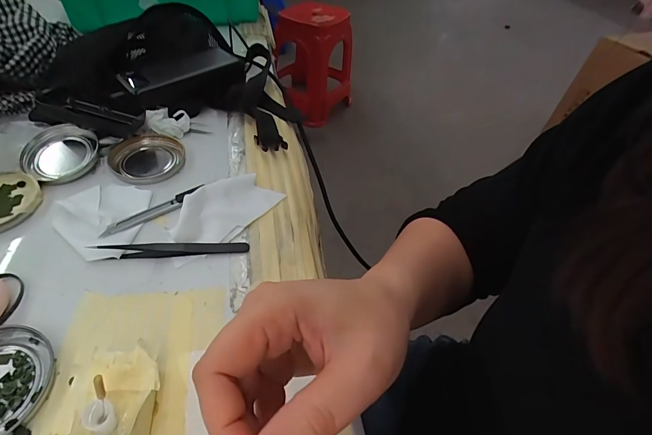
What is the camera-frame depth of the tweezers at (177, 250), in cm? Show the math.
Edges: (88, 248), (248, 243)
Real span across the line of sight: about 13.6 cm
Span in pixels = sqrt((248 - 88)^2 + (248 - 243)^2) = 160 px
Focal length: about 360 px
Distance from the camera = focal length * real span / span in pixels = 360 * 13.6 / 160 = 30.6 cm
